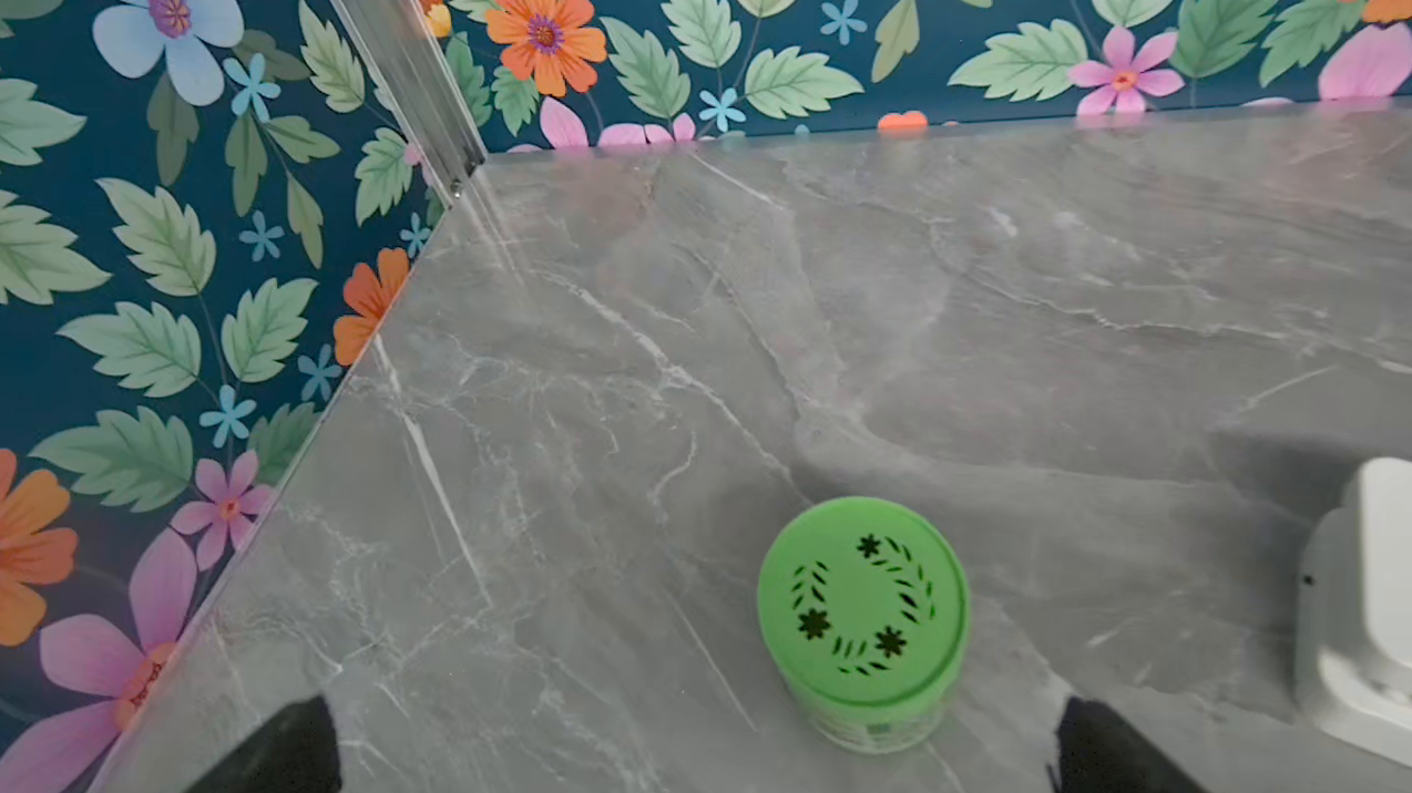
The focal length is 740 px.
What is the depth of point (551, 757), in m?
0.279
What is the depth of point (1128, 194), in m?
0.405
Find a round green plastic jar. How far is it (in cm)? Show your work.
Pixel: (866, 627)
Edge pixels: (781, 675), (961, 567)
Size in pixels = √((961 - 781)² + (675 - 567)²) = 210 px
True size ≈ 6.6 cm
Depth = focal length × true size / size in pixels = 740 × 6.6 / 210 = 23.3 cm
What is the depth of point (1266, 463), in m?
0.292
